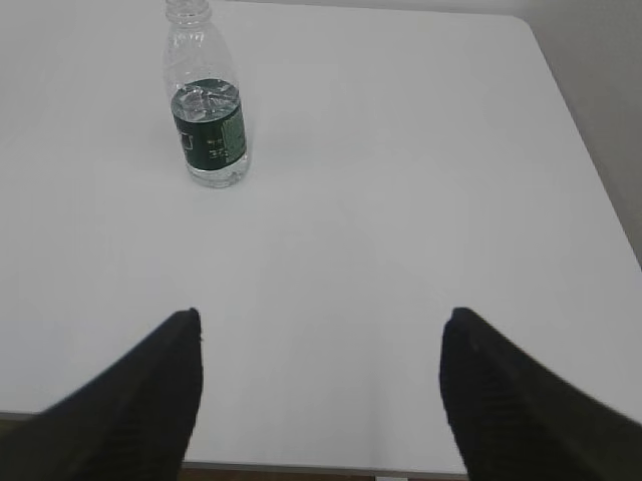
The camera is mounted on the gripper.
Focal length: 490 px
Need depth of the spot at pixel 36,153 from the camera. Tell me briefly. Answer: That's 0.467 metres.
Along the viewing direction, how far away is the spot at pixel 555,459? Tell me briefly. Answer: 0.070 metres.
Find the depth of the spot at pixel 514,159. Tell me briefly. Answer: Roughly 0.495 metres.
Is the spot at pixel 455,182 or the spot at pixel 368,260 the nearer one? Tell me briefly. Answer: The spot at pixel 368,260, it seems.
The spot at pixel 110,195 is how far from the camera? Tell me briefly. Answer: Estimated at 0.438 metres.
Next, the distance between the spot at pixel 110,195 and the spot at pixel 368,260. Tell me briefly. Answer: Straight line: 0.234 metres.
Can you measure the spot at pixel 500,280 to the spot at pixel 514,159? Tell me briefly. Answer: It's about 0.153 metres.
